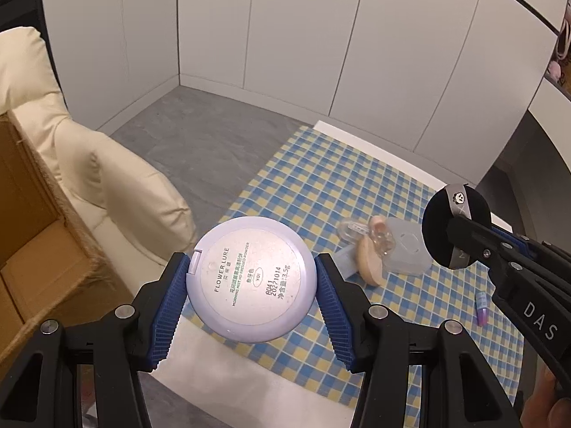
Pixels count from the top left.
How much jaw opening does the round white plastic powder compact at (252, 273) require?
A. 55 mm
B. 89 mm
C. 34 mm
Answer:
A
depth of the puffy cream armchair at (132, 210)
A. 328 mm
B. 213 mm
C. 89 mm
D. 138 mm
Answer:
A
What distance separates the round white plastic powder compact at (252, 273) from the camera?
A. 52 mm
B. 109 mm
Answer:
B
